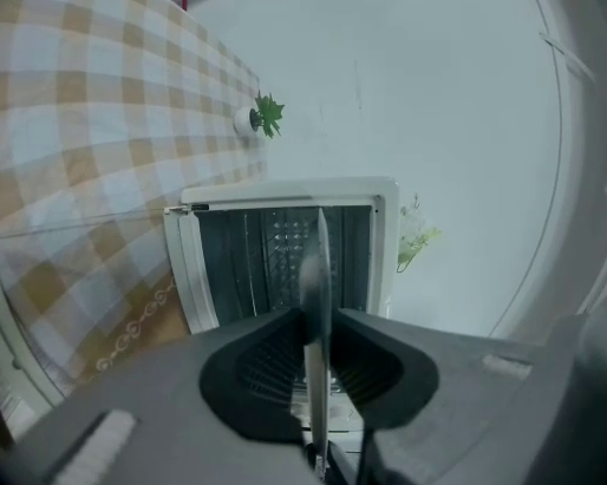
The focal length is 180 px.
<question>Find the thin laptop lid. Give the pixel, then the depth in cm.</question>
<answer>I can't spot any thin laptop lid.</answer>
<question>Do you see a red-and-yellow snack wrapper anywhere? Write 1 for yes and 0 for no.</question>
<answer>0</answer>
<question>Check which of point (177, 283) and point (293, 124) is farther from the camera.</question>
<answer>point (293, 124)</answer>
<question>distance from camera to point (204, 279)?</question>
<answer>22.6 cm</answer>
